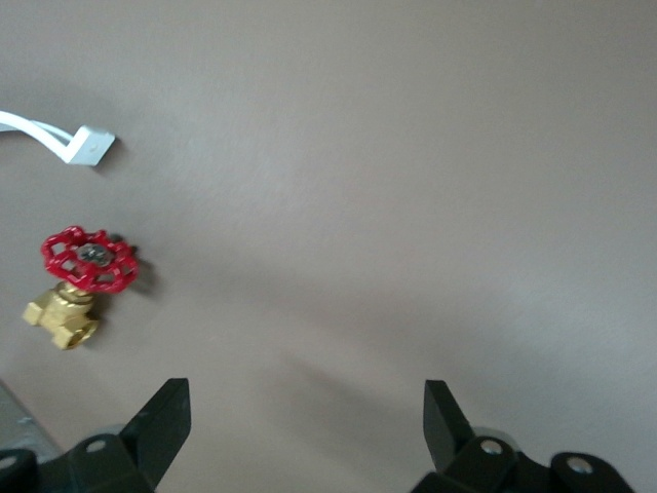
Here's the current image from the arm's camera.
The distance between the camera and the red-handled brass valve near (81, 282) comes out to 8.6 in.
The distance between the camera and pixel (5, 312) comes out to 10.6 in.
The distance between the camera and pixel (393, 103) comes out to 9.9 in.
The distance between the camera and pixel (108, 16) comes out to 10.2 in.
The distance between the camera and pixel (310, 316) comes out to 10.2 in.
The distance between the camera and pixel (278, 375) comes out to 10.2 in.
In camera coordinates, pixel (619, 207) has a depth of 9.6 in.
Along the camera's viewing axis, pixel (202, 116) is 10.2 in out.
